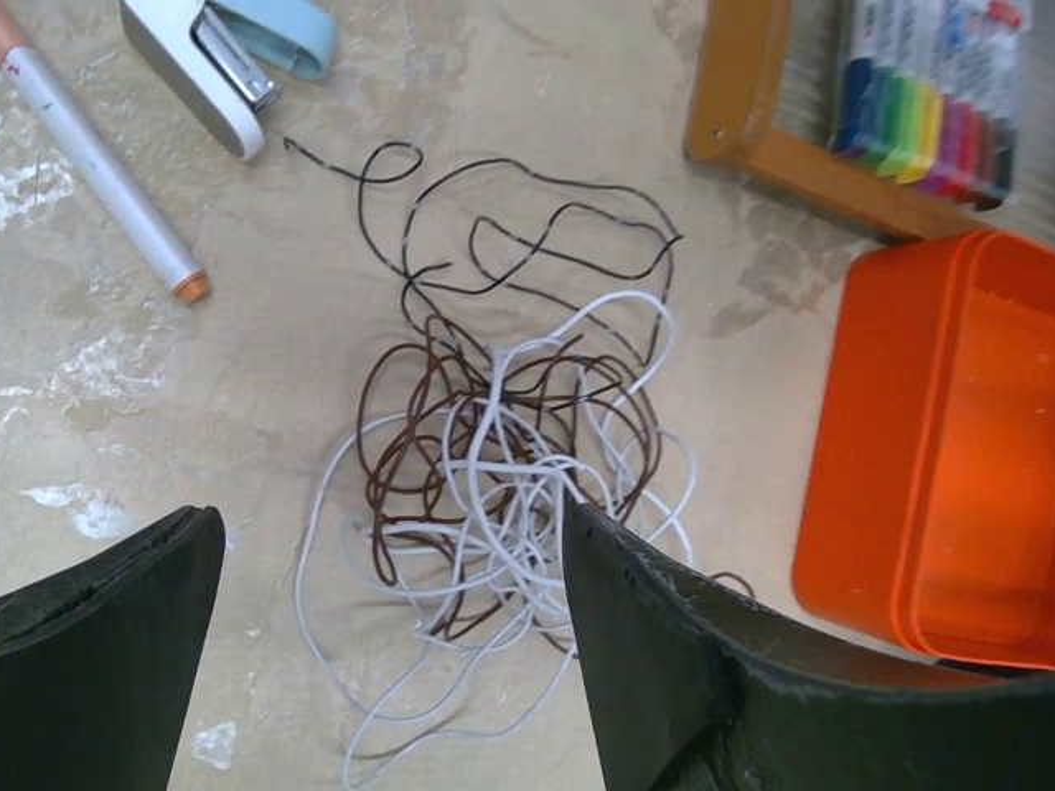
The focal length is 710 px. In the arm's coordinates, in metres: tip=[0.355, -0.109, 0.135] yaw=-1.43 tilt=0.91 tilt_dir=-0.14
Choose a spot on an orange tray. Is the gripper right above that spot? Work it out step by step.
Orange tray: pixel (956, 534)
Spot straight below the gripper: (294, 478)
Error right in the picture ≈ 0.349 m
Error up in the picture ≈ -0.037 m
Picture right, in the arm's axes = (cos(yaw), sin(yaw)) = (cos(-1.43), sin(-1.43)) = (0.140, -0.990)
Picture up, in the arm's axes = (-sin(yaw), cos(yaw)) = (0.990, 0.140)
Move = error right × picture right + error up × picture up = 0.349 × (0.140, -0.990) + (-0.037) × (0.990, 0.140) = (0.012, -0.351) m
Goal = tip + move = (0.355, -0.109) + (0.012, -0.351) = (0.367, -0.460) m
Length of the move = √(0.012² + (-0.351)²) = 0.351 m
Lined up (within 0.02 m)? 0.351 ≥ 0.02, so no
